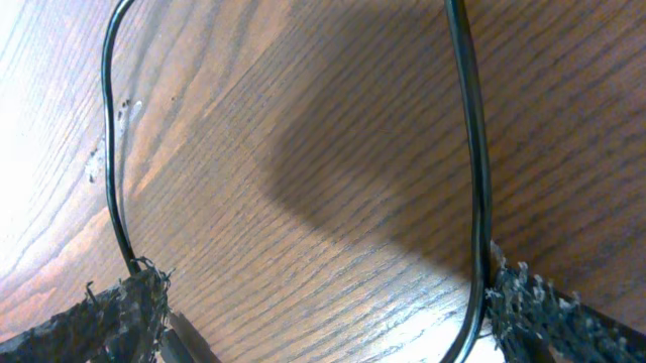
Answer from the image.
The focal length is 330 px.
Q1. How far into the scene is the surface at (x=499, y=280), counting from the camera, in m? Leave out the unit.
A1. 0.091

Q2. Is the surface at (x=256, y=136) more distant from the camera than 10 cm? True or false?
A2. True.

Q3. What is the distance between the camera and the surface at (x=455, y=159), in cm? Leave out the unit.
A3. 10.2

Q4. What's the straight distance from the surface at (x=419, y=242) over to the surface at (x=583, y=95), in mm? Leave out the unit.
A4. 61

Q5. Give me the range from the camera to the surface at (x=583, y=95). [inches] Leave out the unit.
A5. 3.3

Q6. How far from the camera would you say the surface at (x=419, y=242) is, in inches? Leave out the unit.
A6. 4.3

